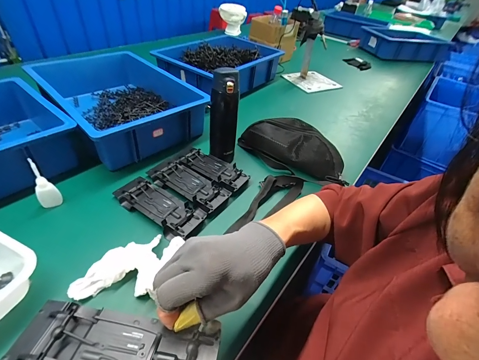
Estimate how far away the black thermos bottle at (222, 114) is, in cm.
59.4
